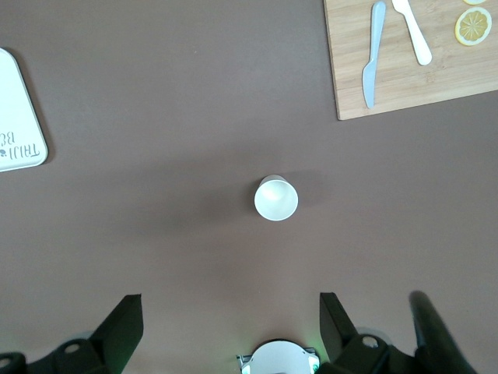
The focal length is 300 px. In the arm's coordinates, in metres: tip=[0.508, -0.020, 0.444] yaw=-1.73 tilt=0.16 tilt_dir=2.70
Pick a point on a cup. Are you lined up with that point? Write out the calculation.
Cup: pixel (275, 198)
Going straight down, the gripper lands at: (252, 158)
Error right in the image ≈ 0.043 m
Error up in the image ≈ -0.066 m
Image right, in the arm's axes = (cos(yaw), sin(yaw)) = (cos(-1.73), sin(-1.73)) = (-0.159, -0.987)
Image up, in the arm's axes = (-sin(yaw), cos(yaw)) = (0.987, -0.159)
Move = error right * image right + error up * image up = 0.043 * (-0.159, -0.987) + (-0.066) * (0.987, -0.159) = (-0.072, -0.032) m
New position = tip + move = (0.508, -0.020) + (-0.072, -0.032) = (0.436, -0.052) m
Distance to move = sqrt((-0.072)^2 + (-0.032)^2) = 0.079 m
Lined up (within 0.02 m)? 0.079 >= 0.02, so no
